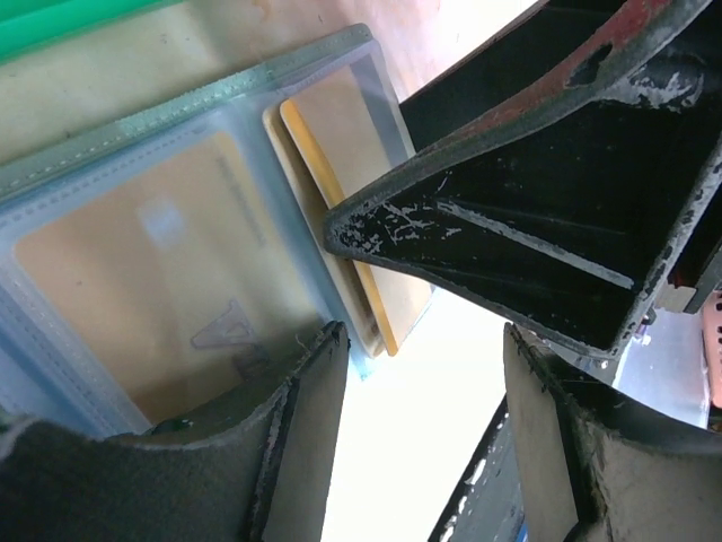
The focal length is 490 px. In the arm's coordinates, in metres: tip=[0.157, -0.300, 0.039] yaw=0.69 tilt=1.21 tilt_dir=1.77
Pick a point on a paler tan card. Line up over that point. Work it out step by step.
Paler tan card: pixel (160, 268)
Going straight down, the gripper lands at: (423, 334)
Offset right in the picture ≈ -0.070 m
Offset up in the picture ≈ 0.015 m
Picture right, in the arm's axes = (cos(yaw), sin(yaw)) = (cos(0.69), sin(0.69)) = (0.771, 0.637)
Picture up, in the arm's axes = (-sin(yaw), cos(yaw)) = (-0.637, 0.771)
Move = offset right × picture right + offset up × picture up = -0.070 × (0.771, 0.637) + 0.015 × (-0.637, 0.771) = (-0.064, -0.033) m
Goal = tip + move = (0.157, -0.300) + (-0.064, -0.033) = (0.093, -0.333) m
Length of the move = √((-0.064)² + (-0.033)²) = 0.072 m
Lined up already (within 0.02 m)? 0.072 ≥ 0.02, so no
